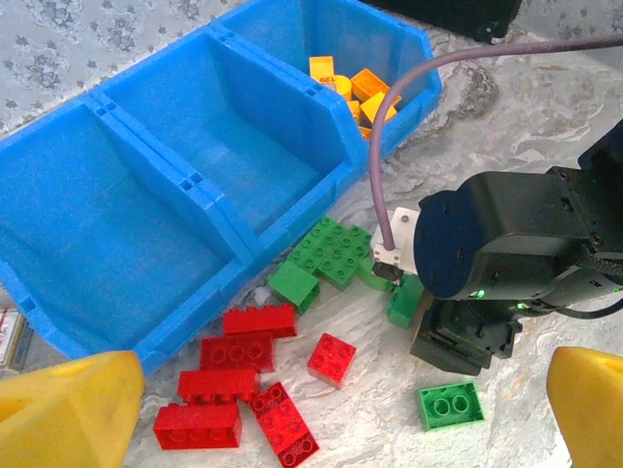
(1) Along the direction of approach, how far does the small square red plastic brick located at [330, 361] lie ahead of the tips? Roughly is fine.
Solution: 185 mm
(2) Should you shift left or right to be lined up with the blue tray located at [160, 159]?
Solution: Left
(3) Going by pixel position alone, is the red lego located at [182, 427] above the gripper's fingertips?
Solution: No
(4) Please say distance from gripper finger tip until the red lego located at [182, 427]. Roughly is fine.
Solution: 283 mm
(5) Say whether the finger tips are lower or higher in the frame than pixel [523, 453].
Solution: Higher
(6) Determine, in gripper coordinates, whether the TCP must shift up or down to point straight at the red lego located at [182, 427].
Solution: Down
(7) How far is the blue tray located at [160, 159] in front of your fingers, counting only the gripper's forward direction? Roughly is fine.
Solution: 276 mm
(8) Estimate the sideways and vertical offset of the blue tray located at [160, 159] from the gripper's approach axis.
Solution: Left 161 mm; down 35 mm
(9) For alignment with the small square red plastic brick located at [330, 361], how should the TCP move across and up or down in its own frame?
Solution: Left 9 mm; down 181 mm
